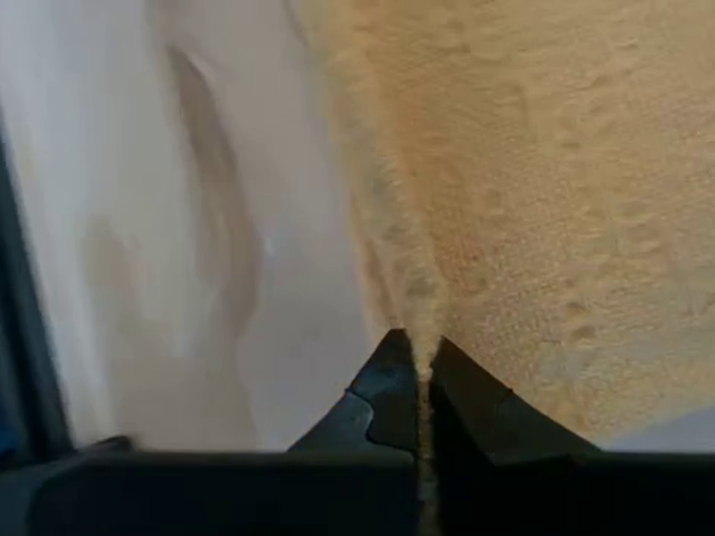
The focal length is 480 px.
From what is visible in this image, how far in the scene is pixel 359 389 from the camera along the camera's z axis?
0.238ft

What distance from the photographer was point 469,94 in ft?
0.381

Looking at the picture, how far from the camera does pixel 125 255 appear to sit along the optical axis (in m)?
0.133

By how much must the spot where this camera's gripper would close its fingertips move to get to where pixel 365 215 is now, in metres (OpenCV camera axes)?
(-0.011, -0.032, 0.013)

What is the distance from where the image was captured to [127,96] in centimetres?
13.1

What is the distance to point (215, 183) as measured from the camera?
5.04 inches

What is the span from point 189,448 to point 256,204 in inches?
2.71

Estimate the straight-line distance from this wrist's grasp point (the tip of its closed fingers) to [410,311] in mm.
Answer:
13

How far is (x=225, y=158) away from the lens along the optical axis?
12.7cm

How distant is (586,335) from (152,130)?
122mm

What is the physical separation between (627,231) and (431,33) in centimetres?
6.7

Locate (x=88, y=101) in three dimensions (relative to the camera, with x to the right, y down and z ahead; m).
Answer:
(-0.073, -0.045, 0.133)

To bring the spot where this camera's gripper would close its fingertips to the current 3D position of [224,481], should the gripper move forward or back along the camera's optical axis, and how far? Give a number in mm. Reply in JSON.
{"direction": "back", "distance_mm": 74}

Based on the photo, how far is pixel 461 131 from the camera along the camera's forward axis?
117 mm

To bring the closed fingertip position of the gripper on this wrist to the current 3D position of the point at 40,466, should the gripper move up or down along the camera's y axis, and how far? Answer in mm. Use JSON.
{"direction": "down", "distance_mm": 37}

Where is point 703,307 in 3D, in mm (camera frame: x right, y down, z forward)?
(81, 9, 110)

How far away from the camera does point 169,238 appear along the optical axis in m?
0.131

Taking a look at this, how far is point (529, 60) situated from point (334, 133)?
50 mm

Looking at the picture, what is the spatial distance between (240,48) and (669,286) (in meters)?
0.121

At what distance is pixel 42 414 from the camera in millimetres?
139

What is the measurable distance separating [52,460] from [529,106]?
15.9 cm

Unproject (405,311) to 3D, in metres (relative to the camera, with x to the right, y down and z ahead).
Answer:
(0.012, 0.011, 0.120)
